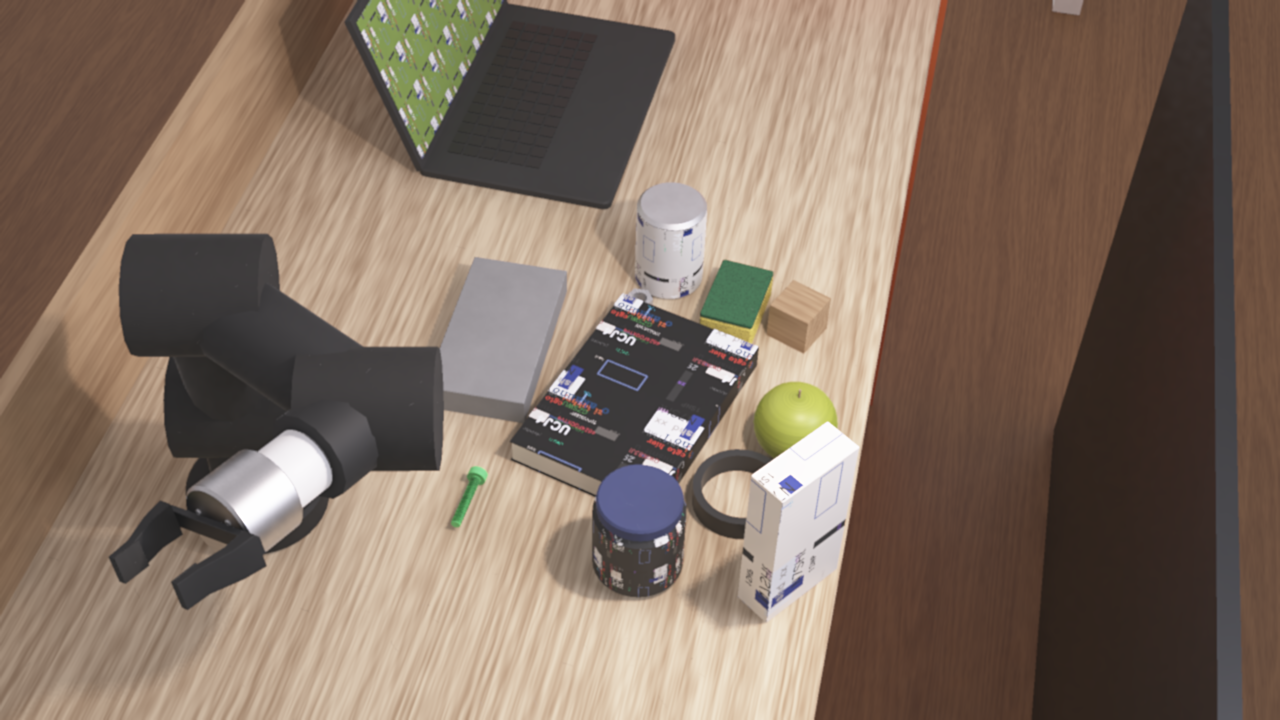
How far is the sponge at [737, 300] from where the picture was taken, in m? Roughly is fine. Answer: 1.8
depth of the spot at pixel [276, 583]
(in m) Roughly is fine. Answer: 1.6
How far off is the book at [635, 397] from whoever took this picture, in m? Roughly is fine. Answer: 1.7
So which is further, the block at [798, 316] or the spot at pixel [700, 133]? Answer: spot at pixel [700, 133]
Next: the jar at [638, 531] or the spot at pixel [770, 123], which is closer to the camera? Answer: jar at [638, 531]
